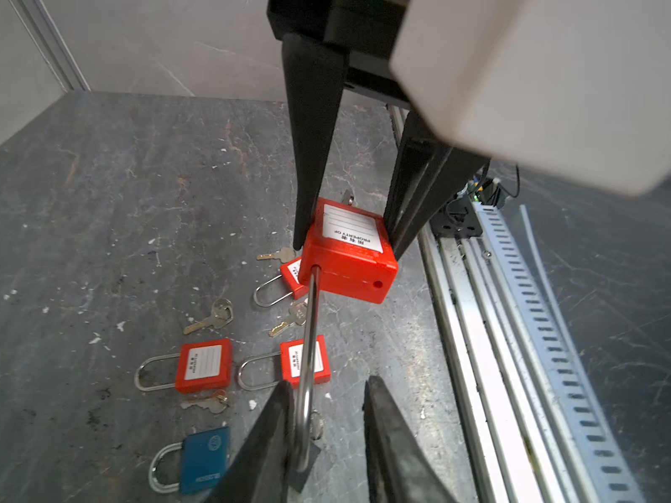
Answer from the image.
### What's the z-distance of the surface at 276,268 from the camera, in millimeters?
360mm

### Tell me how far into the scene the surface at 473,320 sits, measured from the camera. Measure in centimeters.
33.6cm

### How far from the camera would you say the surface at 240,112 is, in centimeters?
58.1cm

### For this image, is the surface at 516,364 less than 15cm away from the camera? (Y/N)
N

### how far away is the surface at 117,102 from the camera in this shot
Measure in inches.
22.7in

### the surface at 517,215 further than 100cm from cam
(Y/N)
N

